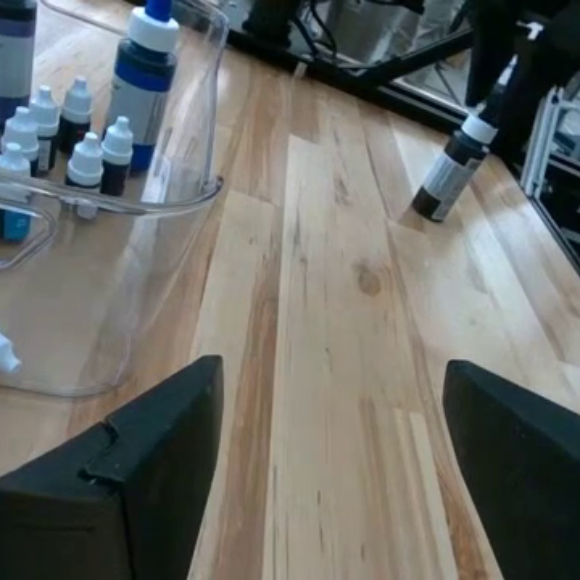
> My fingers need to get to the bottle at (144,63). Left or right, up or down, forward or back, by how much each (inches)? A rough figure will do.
left 4 in, up 3 in, forward 9 in
